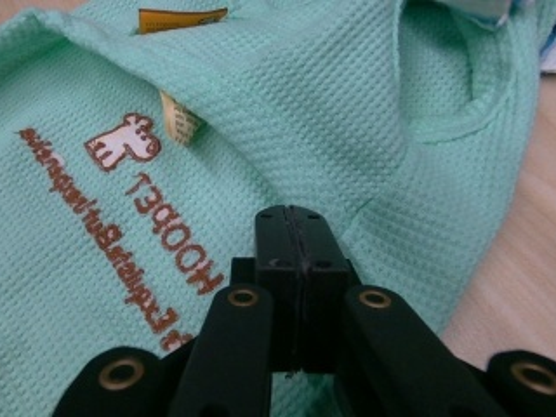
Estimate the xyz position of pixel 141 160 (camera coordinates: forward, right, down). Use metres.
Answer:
(0.126, -0.047, -0.016)

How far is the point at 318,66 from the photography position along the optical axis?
0.323 feet

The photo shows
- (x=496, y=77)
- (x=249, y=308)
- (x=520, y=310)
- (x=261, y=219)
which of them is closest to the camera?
(x=249, y=308)

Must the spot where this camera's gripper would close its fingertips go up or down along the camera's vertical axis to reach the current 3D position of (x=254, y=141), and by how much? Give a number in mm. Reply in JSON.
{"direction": "up", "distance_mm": 23}

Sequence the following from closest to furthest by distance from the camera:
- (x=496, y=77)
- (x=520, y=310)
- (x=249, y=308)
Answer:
(x=249, y=308) < (x=520, y=310) < (x=496, y=77)

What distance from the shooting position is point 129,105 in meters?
0.120

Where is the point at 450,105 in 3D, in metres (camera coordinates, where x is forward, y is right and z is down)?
(0.127, 0.056, -0.034)

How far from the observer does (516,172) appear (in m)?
0.123

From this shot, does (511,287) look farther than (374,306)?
Yes

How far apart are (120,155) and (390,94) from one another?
3.46 inches

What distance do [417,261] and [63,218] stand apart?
0.107 meters

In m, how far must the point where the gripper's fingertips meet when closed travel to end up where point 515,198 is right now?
0.074

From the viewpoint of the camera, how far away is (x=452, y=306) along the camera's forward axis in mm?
94

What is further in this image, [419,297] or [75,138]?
[75,138]

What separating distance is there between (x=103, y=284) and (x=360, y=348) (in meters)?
0.082

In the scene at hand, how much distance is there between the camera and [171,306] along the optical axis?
0.109 m

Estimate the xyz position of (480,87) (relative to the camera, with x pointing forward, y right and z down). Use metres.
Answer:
(0.136, 0.070, -0.042)

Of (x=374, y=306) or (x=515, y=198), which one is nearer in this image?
(x=374, y=306)

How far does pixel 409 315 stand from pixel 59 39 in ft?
0.478

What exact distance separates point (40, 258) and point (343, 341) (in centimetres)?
9.6

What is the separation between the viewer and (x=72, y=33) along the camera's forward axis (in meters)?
0.115

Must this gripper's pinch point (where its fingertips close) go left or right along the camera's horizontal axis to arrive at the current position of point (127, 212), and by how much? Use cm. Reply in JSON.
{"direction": "left", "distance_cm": 4.9}

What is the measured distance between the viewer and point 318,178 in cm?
9.8

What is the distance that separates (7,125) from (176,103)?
0.079 m

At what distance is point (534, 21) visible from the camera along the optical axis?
0.474 feet

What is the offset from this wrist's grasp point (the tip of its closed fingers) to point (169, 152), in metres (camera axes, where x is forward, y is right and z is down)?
(0.003, -0.034, -0.024)

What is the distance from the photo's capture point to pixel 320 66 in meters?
0.099
